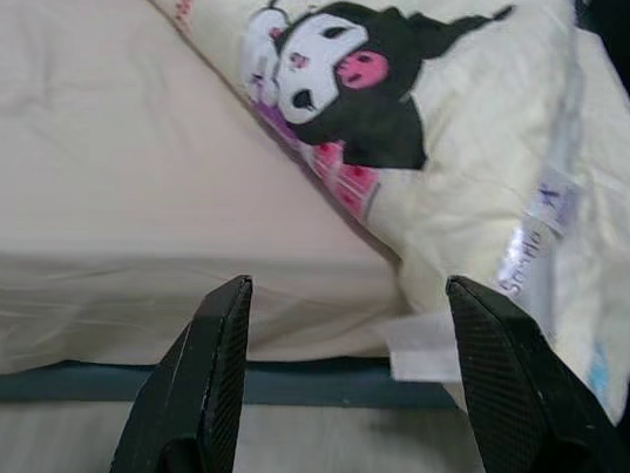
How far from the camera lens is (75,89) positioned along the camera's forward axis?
1.625ft

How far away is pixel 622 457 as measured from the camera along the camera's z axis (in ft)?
0.21

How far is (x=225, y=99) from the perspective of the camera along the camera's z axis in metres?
0.49

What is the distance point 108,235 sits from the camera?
40.2 centimetres

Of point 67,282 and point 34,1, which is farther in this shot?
point 34,1

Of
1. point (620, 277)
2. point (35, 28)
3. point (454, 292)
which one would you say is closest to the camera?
point (454, 292)

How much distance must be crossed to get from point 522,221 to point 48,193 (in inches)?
15.27

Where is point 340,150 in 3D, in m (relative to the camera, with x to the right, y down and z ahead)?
(0.020, -0.065, 0.365)

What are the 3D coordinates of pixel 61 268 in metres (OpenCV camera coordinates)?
(-0.215, 0.027, 0.401)

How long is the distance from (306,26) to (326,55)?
1.59 inches

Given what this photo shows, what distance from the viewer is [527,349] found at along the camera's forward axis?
0.269 feet

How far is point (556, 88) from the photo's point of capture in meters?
0.33

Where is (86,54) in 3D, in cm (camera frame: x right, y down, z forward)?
(-25.5, -20.3, 52.7)

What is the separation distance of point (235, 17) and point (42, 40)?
0.26 m

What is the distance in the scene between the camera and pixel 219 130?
46.5 centimetres

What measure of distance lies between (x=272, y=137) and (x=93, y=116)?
184mm

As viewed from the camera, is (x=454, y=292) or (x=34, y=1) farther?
(x=34, y=1)

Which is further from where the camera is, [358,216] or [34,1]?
[34,1]

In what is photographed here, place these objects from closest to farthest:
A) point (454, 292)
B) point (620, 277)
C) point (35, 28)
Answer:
point (454, 292)
point (620, 277)
point (35, 28)

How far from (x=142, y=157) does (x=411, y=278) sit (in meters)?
0.27

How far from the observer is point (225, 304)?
94mm

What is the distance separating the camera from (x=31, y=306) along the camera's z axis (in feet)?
1.41
